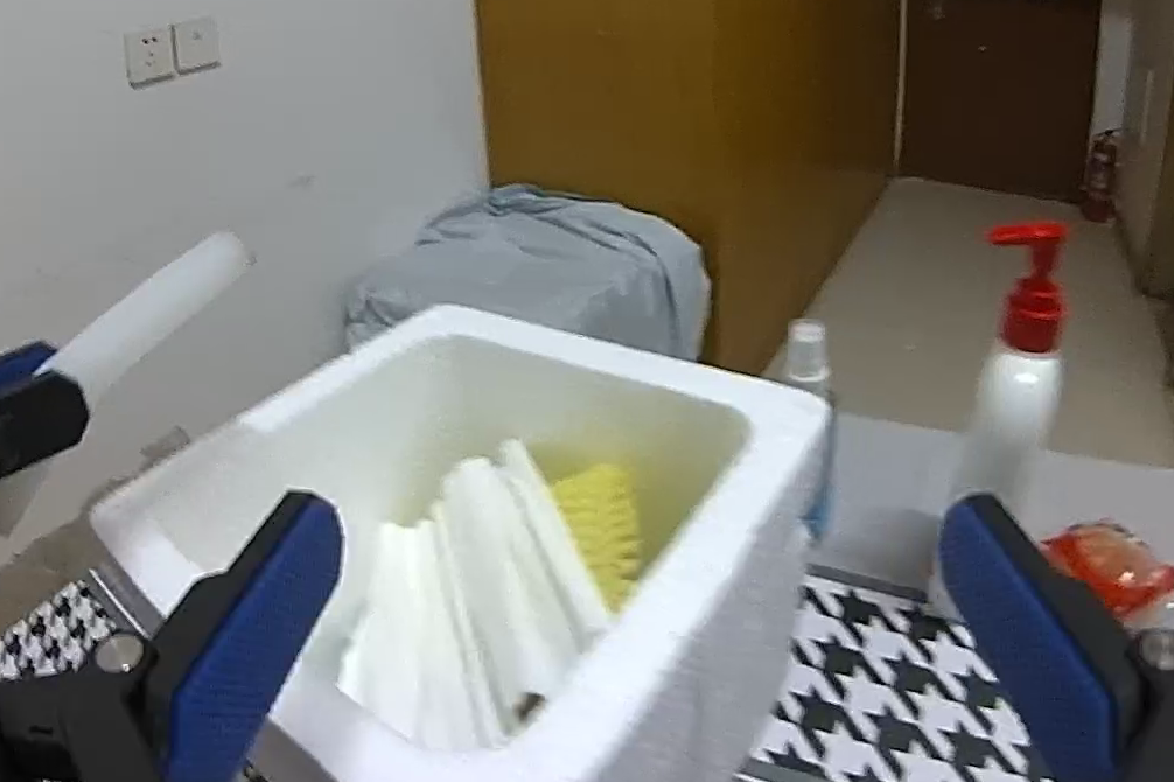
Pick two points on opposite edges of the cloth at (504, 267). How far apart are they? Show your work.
True span ≈ 66.6 cm
Endpoints: (381, 262), (707, 276)
Span in pixels = √((707 - 381)² + (276 - 262)²) = 326 px
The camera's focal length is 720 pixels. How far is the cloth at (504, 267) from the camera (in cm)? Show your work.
Distance = focal length · true span / span in pixels = 720 · 66.6 / 326 = 147.1 cm
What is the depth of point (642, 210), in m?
1.53
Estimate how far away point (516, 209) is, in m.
1.60
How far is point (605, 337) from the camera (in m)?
1.26
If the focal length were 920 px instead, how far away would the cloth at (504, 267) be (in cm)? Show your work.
Distance = focal length · true span / span in pixels = 920 · 66.6 / 326 = 188.0 cm
